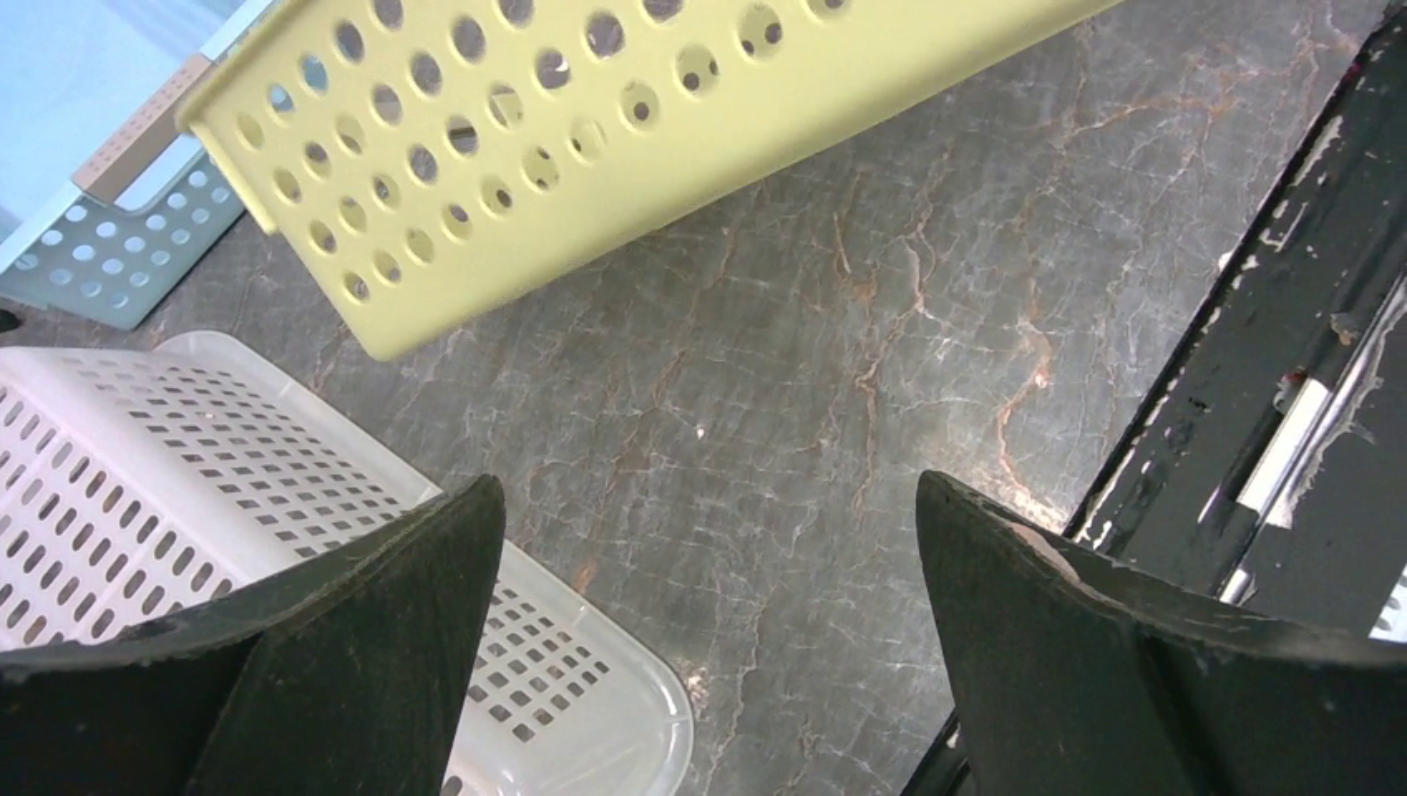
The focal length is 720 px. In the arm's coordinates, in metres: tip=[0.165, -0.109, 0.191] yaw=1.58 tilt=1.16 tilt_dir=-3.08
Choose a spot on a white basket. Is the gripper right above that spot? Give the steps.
White basket: pixel (188, 476)
Spot straight below the gripper: (757, 549)
Offset right in the image ≈ -0.202 m
Offset up in the image ≈ 0.022 m
Image right, in the arm's axes = (cos(yaw), sin(yaw)) = (cos(1.58), sin(1.58)) = (-0.009, 1.000)
Image up, in the arm's axes = (-sin(yaw), cos(yaw)) = (-1.000, -0.009)
Move = offset right * image right + offset up * image up = -0.202 * (-0.009, 1.000) + 0.022 * (-1.000, -0.009) = (-0.020, -0.202) m
Target = tip + move = (0.165, -0.109) + (-0.020, -0.202) = (0.145, -0.311) m
Length of the move = sqrt((-0.020)^2 + (-0.202)^2) = 0.203 m
Lined up (within 0.02 m)? 0.203 >= 0.02, so no
